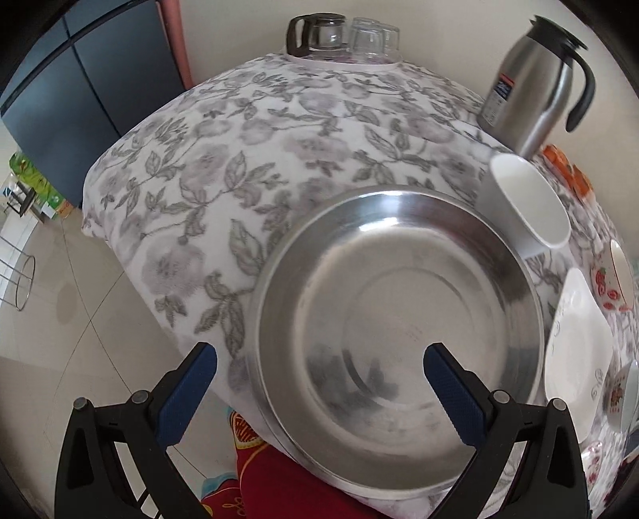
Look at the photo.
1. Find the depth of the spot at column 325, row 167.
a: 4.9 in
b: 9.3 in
b
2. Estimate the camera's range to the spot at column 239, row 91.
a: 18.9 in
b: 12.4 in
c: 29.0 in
b
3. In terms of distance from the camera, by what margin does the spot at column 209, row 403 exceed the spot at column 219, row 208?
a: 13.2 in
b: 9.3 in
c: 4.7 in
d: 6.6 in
a
